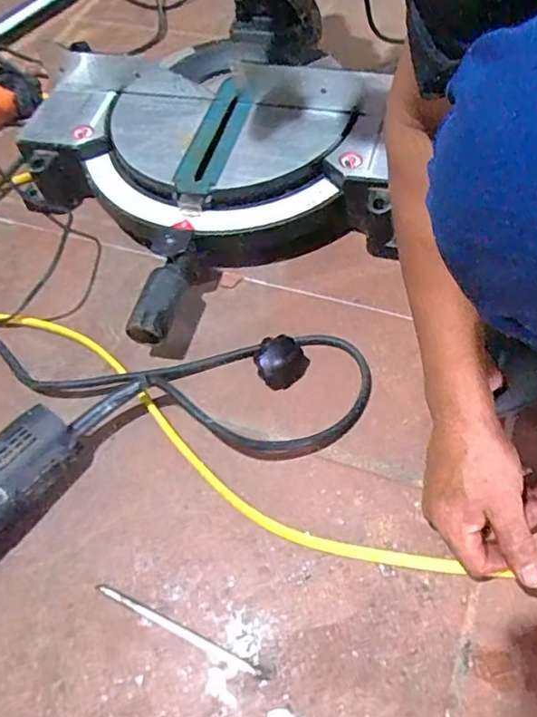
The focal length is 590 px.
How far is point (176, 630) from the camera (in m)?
0.459
